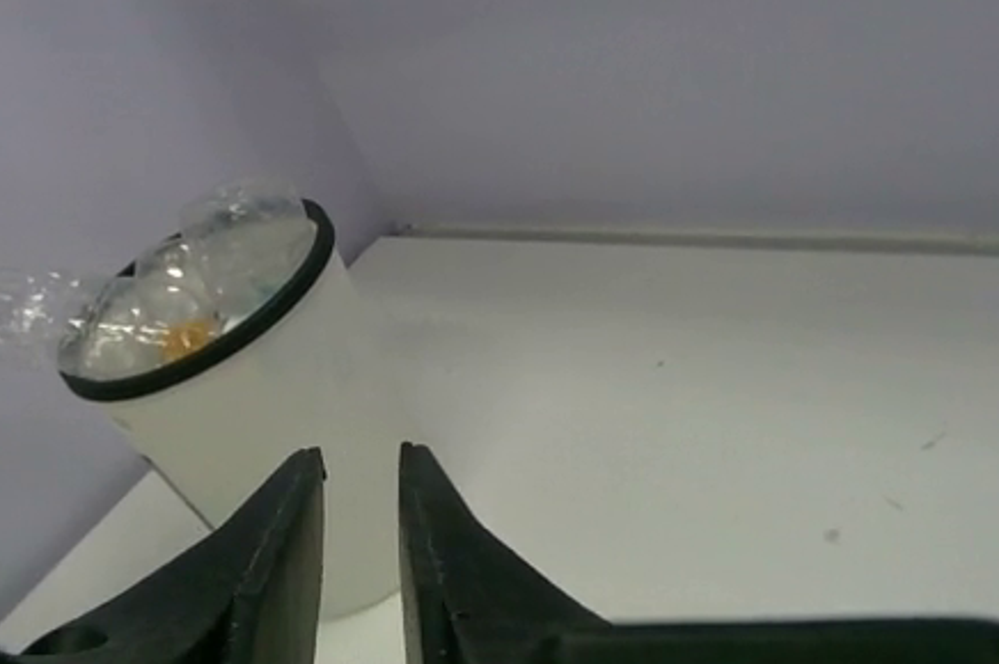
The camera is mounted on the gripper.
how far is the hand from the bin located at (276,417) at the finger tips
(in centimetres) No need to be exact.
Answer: 39
